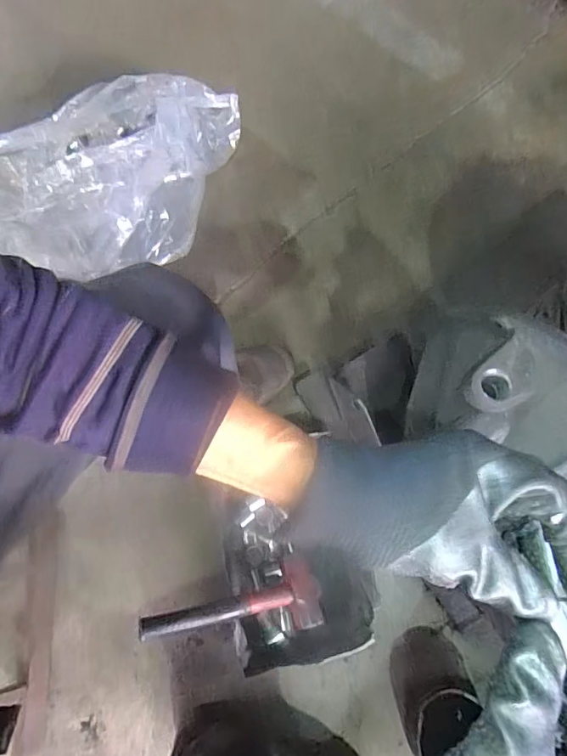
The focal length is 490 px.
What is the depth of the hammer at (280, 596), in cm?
66.1
